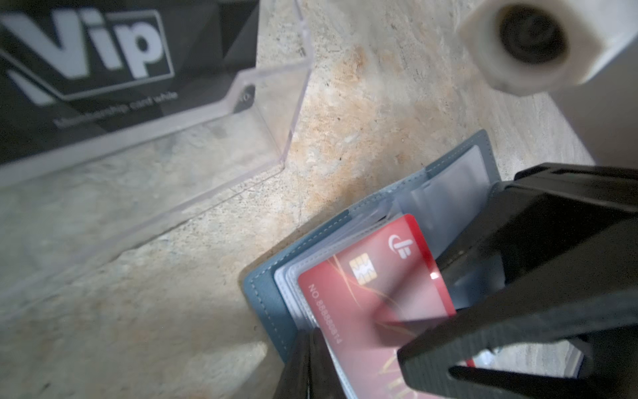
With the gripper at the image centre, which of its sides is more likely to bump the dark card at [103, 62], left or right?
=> left
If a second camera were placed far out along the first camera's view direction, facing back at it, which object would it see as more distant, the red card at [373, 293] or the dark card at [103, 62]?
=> the dark card
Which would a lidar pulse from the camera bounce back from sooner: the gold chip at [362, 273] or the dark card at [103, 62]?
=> the dark card
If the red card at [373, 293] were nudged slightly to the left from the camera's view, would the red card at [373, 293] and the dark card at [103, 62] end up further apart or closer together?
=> closer together
